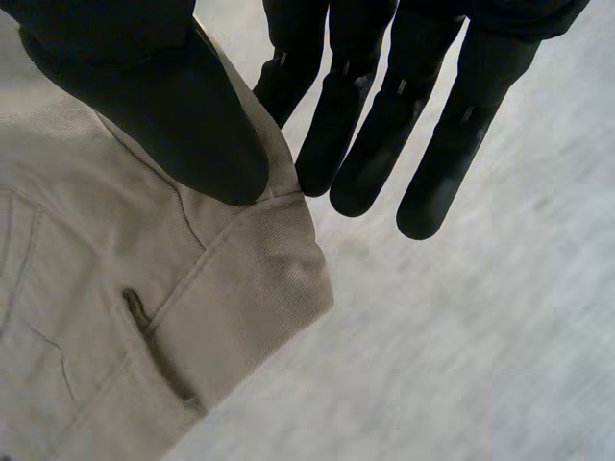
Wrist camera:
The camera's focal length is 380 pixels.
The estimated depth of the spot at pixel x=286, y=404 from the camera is 50 cm.
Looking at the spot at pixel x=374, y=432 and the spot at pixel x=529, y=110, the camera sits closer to the spot at pixel x=374, y=432.
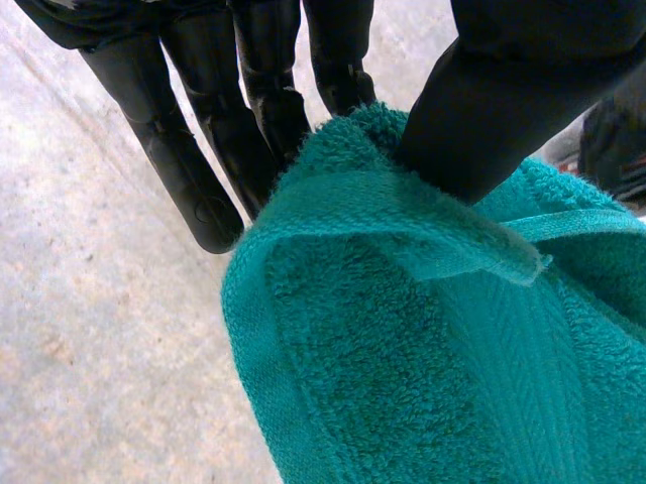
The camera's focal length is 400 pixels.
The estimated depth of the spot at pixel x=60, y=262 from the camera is 61 cm.
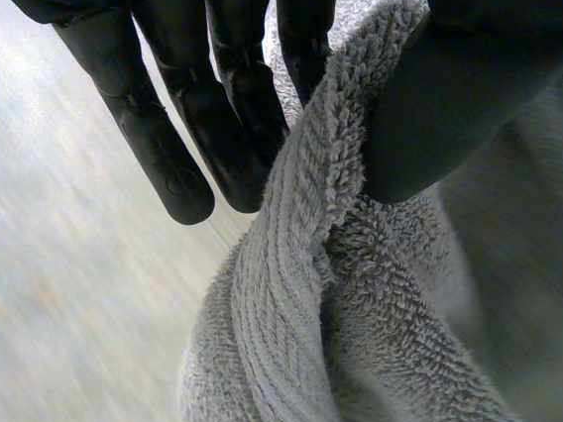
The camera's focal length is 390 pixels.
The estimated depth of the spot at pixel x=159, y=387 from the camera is 54 cm.
